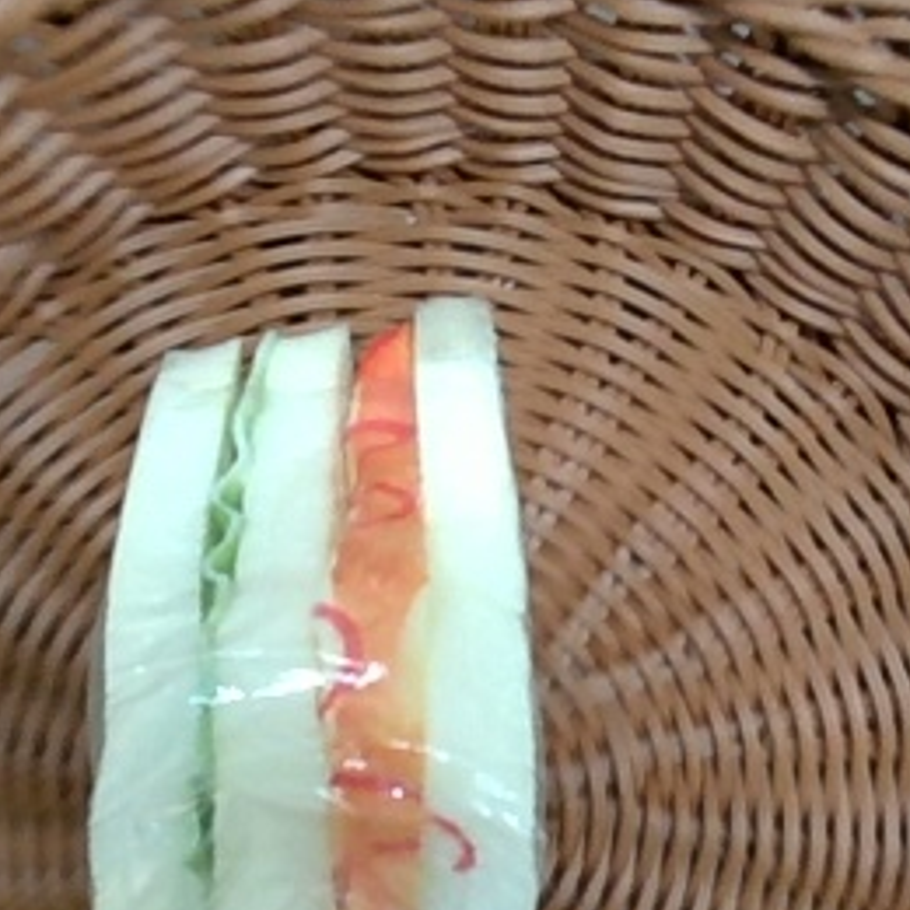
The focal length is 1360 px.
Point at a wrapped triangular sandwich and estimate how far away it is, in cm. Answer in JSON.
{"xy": [327, 841], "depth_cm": 13.9}
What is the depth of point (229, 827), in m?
0.140
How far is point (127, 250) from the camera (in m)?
0.236
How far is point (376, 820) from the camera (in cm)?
13.9
